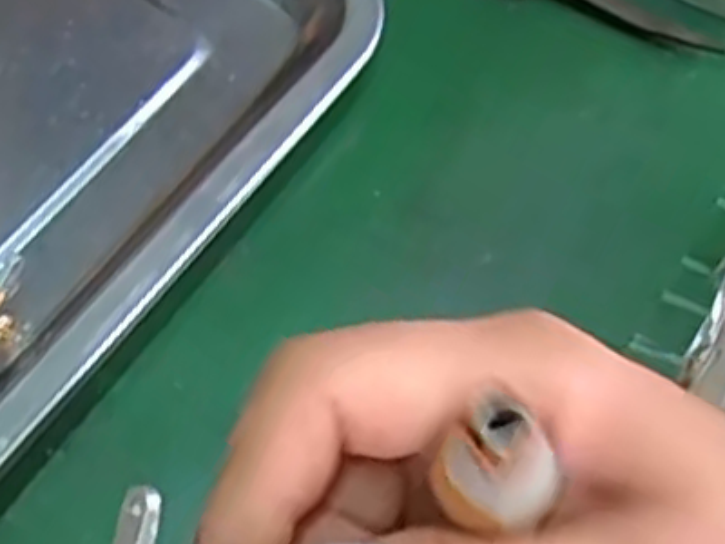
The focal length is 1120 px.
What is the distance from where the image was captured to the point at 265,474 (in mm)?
169

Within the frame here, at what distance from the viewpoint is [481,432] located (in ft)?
0.516

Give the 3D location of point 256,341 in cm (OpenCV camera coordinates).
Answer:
(-2.8, 1.8, 28.9)

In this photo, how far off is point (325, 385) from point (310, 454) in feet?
0.034

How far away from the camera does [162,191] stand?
315mm

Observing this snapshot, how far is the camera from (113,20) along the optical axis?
0.339 m

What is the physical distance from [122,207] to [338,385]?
0.158 m

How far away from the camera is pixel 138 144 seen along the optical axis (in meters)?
0.314

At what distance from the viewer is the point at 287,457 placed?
17.0 centimetres

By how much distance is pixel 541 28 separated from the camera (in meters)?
0.354

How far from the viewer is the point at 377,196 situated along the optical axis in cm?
31.6

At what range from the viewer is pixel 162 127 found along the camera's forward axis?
0.318 meters

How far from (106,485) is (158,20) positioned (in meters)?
0.146

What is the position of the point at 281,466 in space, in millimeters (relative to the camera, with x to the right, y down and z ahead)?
(-12, 29, 170)

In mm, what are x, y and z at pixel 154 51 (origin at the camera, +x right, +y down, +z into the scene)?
(-63, -67, 335)

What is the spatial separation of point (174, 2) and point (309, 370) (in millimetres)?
202
